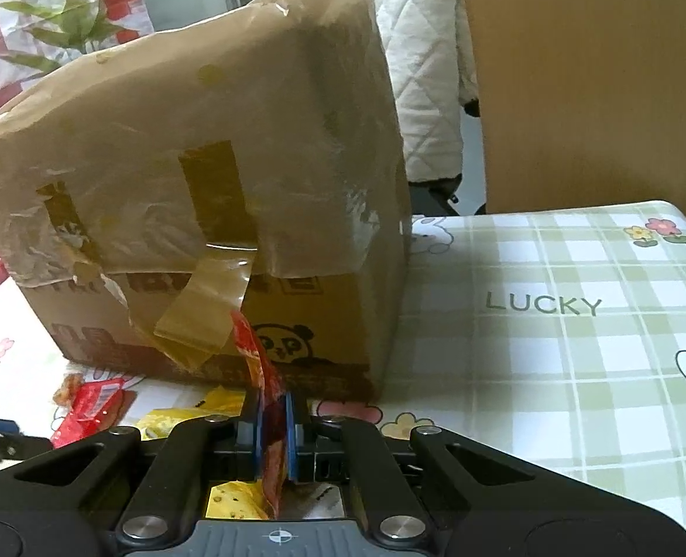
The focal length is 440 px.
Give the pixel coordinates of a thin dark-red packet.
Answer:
[263,374]

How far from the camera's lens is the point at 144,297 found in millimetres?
250

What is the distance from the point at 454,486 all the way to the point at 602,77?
524mm

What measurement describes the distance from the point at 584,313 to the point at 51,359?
0.458m

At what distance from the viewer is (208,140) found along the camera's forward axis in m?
0.178

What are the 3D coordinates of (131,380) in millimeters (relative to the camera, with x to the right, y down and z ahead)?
(-165, 80, 308)

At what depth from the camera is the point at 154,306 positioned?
0.252 meters

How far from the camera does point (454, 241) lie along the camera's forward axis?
1.256 feet

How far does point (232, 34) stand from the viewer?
0.472 feet

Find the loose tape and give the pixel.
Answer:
(208,310)

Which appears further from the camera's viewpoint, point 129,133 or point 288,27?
point 129,133

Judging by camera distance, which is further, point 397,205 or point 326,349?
point 397,205

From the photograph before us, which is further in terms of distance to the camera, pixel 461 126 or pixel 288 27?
pixel 461 126

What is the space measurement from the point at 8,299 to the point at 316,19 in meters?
0.568

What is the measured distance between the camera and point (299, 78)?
0.511 ft

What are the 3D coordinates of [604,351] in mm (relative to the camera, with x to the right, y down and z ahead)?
(172, 45, 244)

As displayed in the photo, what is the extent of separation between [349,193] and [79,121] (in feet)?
0.460

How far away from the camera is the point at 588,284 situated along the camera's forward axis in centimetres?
30.0

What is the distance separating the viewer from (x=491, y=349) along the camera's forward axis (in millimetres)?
272
